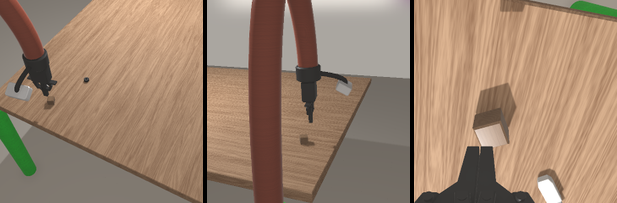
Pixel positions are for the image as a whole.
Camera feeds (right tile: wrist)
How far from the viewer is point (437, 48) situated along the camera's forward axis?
17.6 cm

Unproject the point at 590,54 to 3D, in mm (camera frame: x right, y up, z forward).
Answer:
(58, 37, 186)

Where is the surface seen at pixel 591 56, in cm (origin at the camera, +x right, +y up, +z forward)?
(5.9, 3.6, 18.7)

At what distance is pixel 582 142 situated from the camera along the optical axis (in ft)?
0.74

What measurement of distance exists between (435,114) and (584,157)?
0.15m

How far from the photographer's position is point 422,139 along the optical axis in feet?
0.70

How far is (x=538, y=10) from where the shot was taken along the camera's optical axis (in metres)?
0.17

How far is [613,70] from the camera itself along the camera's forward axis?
19.4cm

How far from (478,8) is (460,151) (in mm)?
132

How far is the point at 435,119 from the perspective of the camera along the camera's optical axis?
205 millimetres

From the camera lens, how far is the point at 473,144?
22.1 cm

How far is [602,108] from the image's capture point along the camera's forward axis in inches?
8.29

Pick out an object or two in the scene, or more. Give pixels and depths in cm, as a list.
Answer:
- cube [491,128]: 18.5 cm
- plug [550,191]: 24.3 cm
